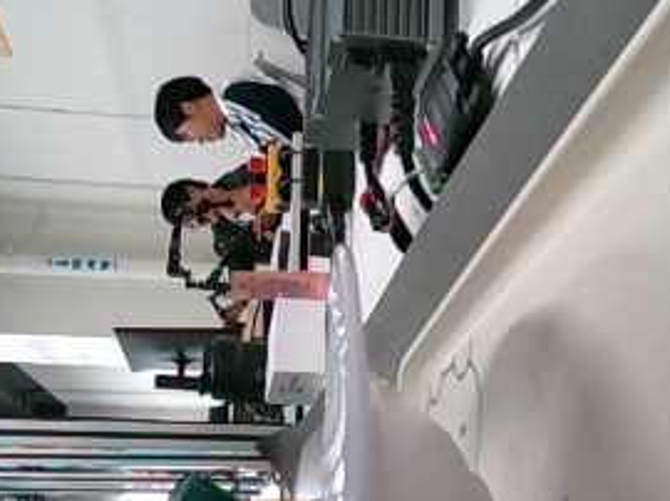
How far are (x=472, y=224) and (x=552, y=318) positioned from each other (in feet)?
0.433

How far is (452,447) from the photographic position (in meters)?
0.199

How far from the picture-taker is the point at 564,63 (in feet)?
0.917

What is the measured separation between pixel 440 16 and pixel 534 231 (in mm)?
242

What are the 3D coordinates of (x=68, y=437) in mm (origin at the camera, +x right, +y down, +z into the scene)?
(-409, 291, 1494)

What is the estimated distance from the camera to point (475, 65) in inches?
15.81

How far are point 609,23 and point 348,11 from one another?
25.5 centimetres

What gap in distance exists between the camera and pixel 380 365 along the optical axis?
604 mm

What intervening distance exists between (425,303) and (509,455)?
0.190 m

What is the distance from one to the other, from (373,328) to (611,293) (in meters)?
0.464

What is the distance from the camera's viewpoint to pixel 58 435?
149.5 cm

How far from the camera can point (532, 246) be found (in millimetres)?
275

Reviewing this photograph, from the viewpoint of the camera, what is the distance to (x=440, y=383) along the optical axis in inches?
16.13

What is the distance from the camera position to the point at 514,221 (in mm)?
268

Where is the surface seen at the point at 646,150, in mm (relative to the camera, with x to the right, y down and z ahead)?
(66, -21, 201)

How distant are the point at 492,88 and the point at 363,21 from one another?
0.333ft

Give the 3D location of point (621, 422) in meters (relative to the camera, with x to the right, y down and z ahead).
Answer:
(0.063, 0.038, 0.205)

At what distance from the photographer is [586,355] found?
22.9cm
